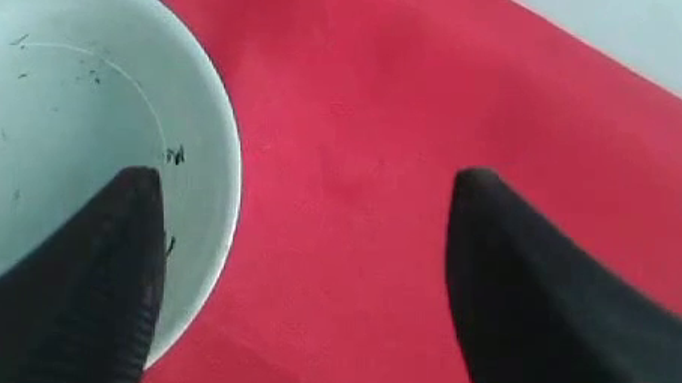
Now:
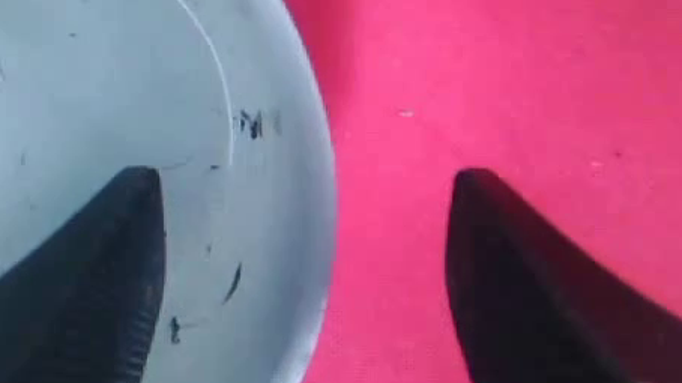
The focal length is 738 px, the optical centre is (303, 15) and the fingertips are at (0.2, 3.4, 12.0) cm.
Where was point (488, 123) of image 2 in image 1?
[311, 151]
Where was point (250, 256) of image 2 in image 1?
[178, 234]
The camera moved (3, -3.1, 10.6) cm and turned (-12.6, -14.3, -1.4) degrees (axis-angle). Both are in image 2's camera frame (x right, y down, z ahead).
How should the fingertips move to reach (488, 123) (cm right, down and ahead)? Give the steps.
Match in image 1: (311, 151)
Lens distortion: small
Without the rotation = (311, 151) rotated by (12.6, 14.3, 1.4) degrees = (497, -9)
Parallax in y = -9 - 123 = -132 px
Pixels from centre = -9 - 15 = -24 px
Depth = (focal length · move down - pixels from centre · move ahead) / parallax = (738 · (-3.1) - (-24) · 10.6) / (-132) = (-2287.8 - (-254.4)) / (-132) = -2033.4 / (-132) = 15.4 cm
Right of the camera = (x - centre x) · depth / focal length = (488 - 303) · 15.4 / 738 = 3.9 cm
Down from the camera = (y - centre y) · depth / focal length = (123 - 15) · 15.4 / 738 = 2.3 cm
Offset = (right, down, depth) - fingertips = (3.9, 2.3, 15.4) - (0.2, 3.4, 12.0) = (3.7, -1.1, 3.4) cm
If I closed now, would that point be between the fingertips? no
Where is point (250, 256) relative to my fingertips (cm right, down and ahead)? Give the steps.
Match in image 1: (178, 234)
Lens distortion: small
Without the rotation = (178, 234) rotated by (12.6, 14.3, 1.4) degrees = (362, 63)
Parallax in y = 63 - 256 = -193 px
Pixels from centre = 63 - 15 = 48 px
Depth = (focal length · move down - pixels from centre · move ahead) / parallax = (738 · (-3.1) - 48 · 10.6) / (-193) = (-2287.8 - 508.8) / (-193) = -2796.6 / (-193) = 14.5 cm
Right of the camera = (x - centre x) · depth / focal length = (250 - 303) · 14.5 / 738 = -1.0 cm
Down from the camera = (y - centre y) · depth / focal length = (256 - 15) · 14.5 / 738 = 4.7 cm
Offset = (right, down, depth) - fingertips = (-1.0, 4.7, 14.5) - (0.2, 3.4, 12.0) = (-1.2, 1.3, 2.5) cm
If I closed now, would that point be between the fingertips? no
